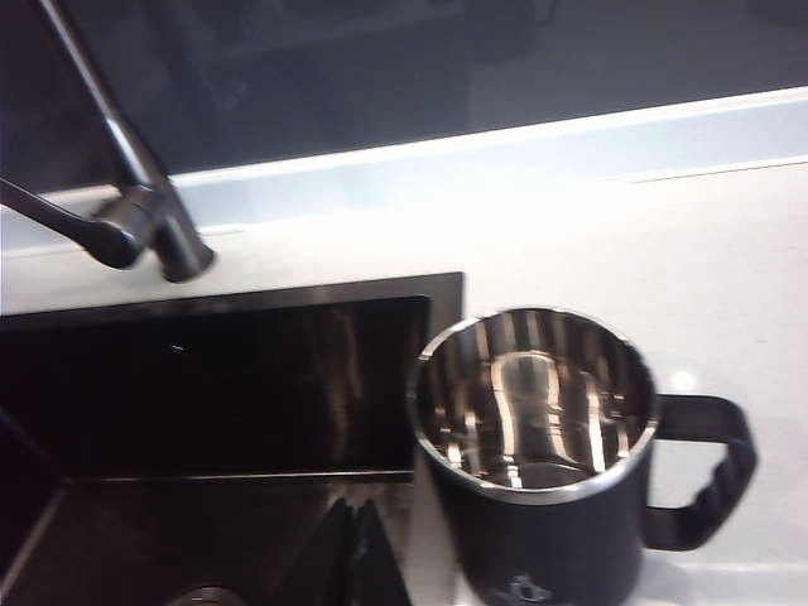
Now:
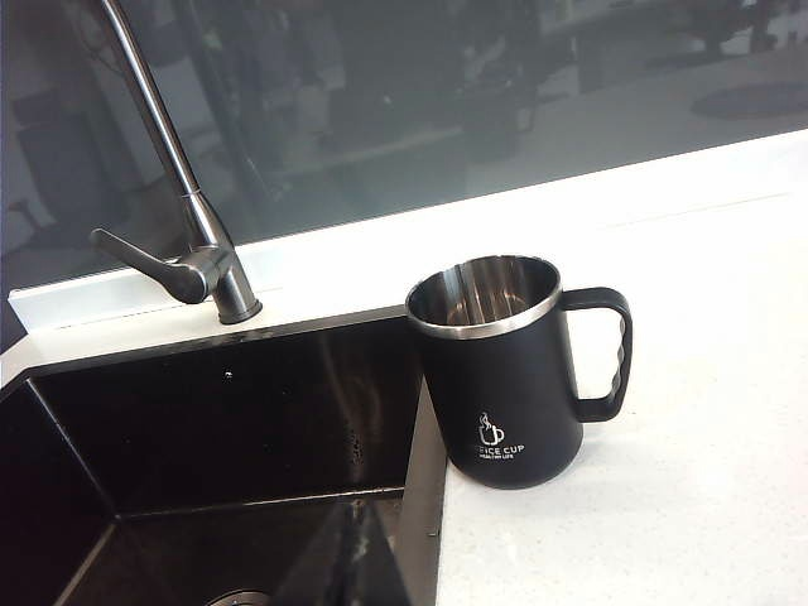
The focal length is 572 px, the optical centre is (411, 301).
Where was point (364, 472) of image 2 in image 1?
[348, 451]
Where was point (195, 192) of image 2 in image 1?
[113, 113]
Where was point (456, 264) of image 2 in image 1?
[482, 317]
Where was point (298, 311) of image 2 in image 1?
[261, 268]
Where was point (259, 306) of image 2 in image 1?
[213, 257]
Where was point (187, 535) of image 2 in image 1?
[145, 510]
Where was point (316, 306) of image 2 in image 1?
[283, 263]
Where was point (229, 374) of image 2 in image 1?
[177, 348]
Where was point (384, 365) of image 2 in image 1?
[368, 349]
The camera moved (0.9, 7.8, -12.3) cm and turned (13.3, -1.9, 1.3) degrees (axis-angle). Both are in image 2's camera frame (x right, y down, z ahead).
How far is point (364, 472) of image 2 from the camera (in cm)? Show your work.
Same point in image 1: (348, 451)
Lens distortion: small
With the camera's turn undone = (348, 451) rotated by (-13.3, 1.9, -1.3) degrees = (367, 606)
Parallax in y = 606 − 472 = 134 px
Pixels from centre = 606 − 301 = 305 px
Depth = (focal length × move down − pixels from centre × move ahead) ÷ parallax = (572 × 7.8 − 305 × (-12.3)) ÷ 134 = (4461.6 − (-3751.5)) ÷ 134 = 8213.1 ÷ 134 = 61.3 cm
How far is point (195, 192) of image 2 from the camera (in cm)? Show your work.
Same point in image 1: (113, 113)
Lens distortion: small
With the camera's turn undone = (113, 113) rotated by (-13.3, 1.9, -1.3) degrees = (147, 260)
Parallax in y = 260 − 192 = 68 px
Pixels from centre = 260 − 301 = -41 px
Depth = (focal length × move down − pixels from centre × move ahead) ÷ parallax = (572 × 7.8 − (-41) × (-12.3)) ÷ 68 = (4461.6 − 504.3) ÷ 68 = 3957.3 ÷ 68 = 58.2 cm
